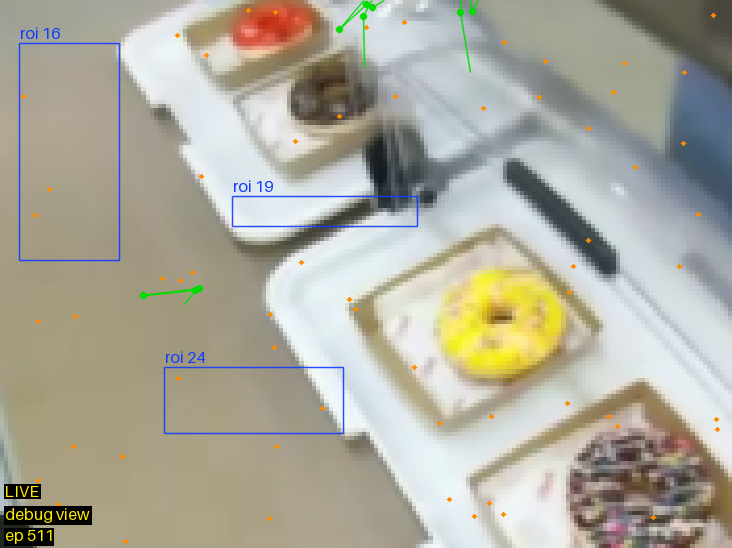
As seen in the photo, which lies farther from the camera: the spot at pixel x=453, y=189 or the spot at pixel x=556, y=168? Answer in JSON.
{"estimate": "spot at pixel x=453, y=189"}

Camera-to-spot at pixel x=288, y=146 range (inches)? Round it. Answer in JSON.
{"estimate_in": 33}

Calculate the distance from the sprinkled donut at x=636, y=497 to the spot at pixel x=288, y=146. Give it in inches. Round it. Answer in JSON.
{"estimate_in": 19}

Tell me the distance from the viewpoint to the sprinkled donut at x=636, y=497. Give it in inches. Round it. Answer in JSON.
{"estimate_in": 19}

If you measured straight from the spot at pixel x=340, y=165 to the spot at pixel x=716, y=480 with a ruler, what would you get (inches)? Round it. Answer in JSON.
{"estimate_in": 18}

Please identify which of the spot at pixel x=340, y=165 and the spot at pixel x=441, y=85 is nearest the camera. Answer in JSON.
{"estimate": "spot at pixel x=441, y=85"}

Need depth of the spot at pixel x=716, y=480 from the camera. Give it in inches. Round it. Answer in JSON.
{"estimate_in": 20}

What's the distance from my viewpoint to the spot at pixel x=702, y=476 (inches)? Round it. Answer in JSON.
{"estimate_in": 20}

